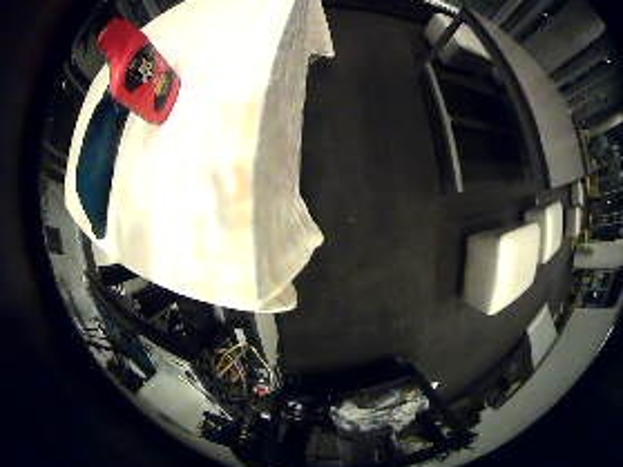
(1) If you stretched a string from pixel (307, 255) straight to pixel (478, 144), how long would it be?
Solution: 149.2 cm.
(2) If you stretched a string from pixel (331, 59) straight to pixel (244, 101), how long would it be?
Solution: 110.4 cm.
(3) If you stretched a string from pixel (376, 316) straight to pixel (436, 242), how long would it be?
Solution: 58.4 cm.
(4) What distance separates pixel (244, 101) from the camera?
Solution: 19.3 cm.
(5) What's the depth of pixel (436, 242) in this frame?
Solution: 88.1 cm.
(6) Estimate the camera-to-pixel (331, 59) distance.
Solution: 71.8 cm.
